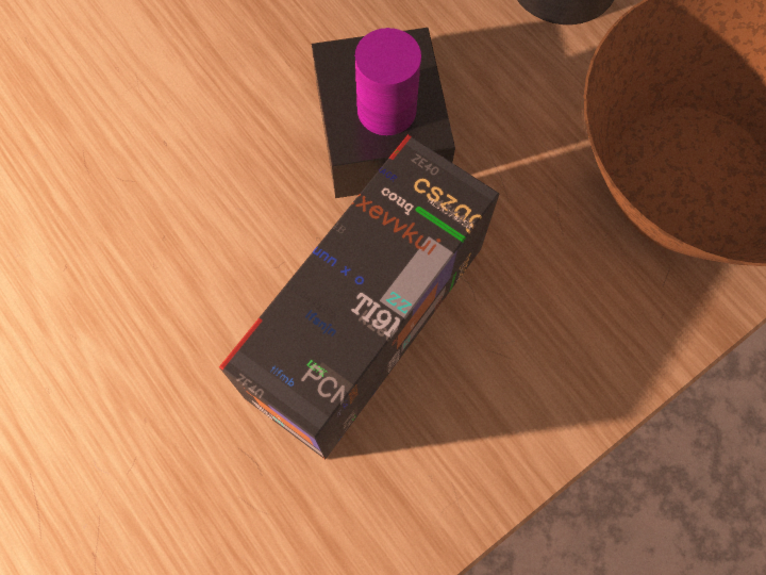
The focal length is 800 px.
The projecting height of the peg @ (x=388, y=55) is 4.7 cm.
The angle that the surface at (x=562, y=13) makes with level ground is 90°.
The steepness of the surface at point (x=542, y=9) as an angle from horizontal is 90°.
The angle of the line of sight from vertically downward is 19°.
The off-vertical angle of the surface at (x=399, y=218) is 90°.
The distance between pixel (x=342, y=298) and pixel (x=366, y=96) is 10.3 cm.
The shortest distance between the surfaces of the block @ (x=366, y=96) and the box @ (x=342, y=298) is 0.6 cm.
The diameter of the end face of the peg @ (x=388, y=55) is 3.1 cm.
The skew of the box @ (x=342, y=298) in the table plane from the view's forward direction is 35°.
